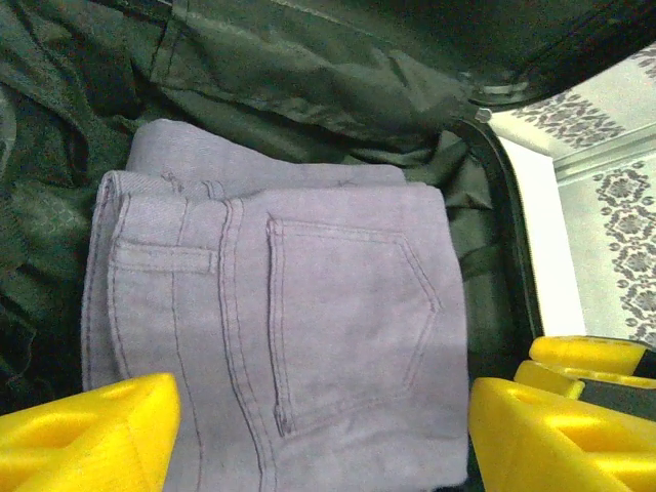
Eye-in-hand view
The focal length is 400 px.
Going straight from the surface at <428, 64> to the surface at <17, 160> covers 250 millimetres.
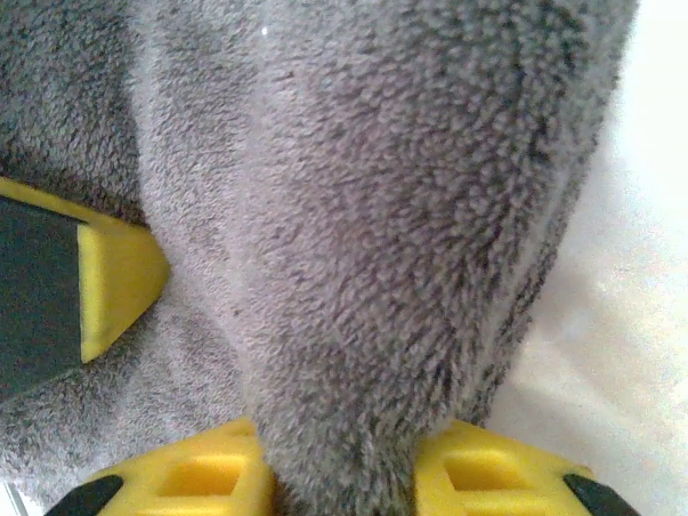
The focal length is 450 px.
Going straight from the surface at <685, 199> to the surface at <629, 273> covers 18 millimetres.
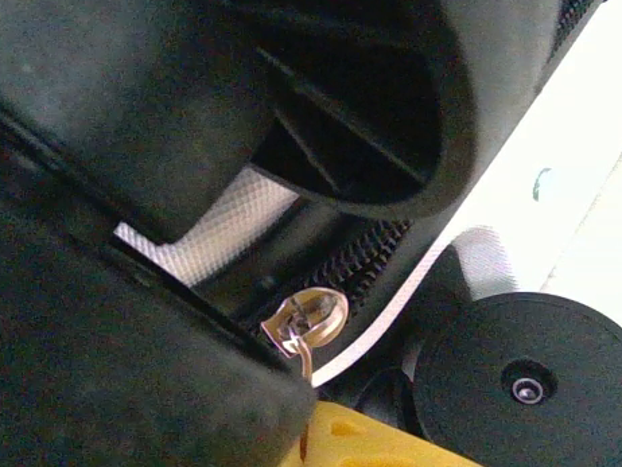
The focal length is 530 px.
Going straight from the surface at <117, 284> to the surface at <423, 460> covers 47 millimetres.
